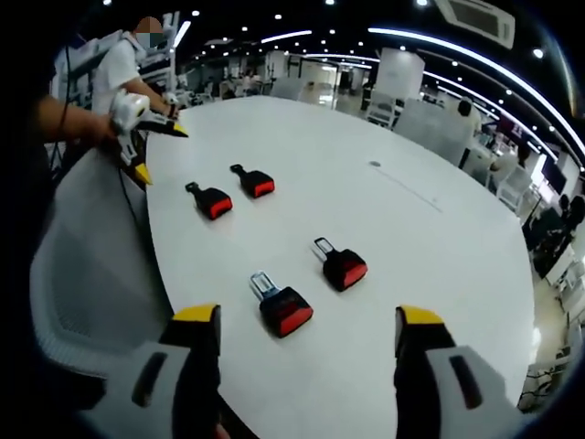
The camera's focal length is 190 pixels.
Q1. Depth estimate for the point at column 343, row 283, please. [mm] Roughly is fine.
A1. 237 mm

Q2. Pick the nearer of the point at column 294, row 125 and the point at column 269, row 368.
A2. The point at column 269, row 368

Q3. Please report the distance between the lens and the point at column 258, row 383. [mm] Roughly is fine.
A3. 153 mm

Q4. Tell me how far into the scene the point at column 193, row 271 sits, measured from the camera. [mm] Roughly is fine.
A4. 245 mm

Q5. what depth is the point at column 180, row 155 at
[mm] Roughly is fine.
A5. 517 mm

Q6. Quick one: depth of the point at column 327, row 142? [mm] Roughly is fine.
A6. 653 mm

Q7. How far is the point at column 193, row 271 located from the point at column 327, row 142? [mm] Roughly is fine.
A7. 605 mm

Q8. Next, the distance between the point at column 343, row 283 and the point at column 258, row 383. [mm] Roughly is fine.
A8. 163 mm

